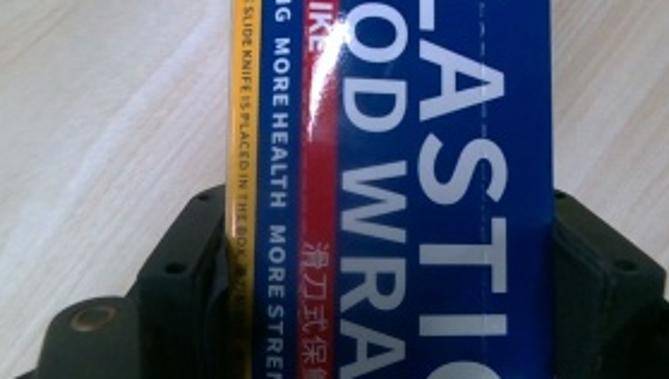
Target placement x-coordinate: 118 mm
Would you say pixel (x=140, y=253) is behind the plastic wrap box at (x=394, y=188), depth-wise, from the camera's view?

Yep.

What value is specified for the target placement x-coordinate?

The specified target placement x-coordinate is 118 mm.

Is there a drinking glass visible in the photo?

No, there is no drinking glass visible in the photo.

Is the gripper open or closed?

The gripper is open, with its jaws spread to either side of the box.

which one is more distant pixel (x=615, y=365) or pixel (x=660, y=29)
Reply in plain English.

Of pixel (x=615, y=365) and pixel (x=660, y=29), the more remote from the camera is pixel (x=660, y=29).

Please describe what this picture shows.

The picture shows a predominantly blue box of plastic food wrap with red and yellow stripes and printed lettering, positioned between two black gripper jaws above a light, wood-grained surface.

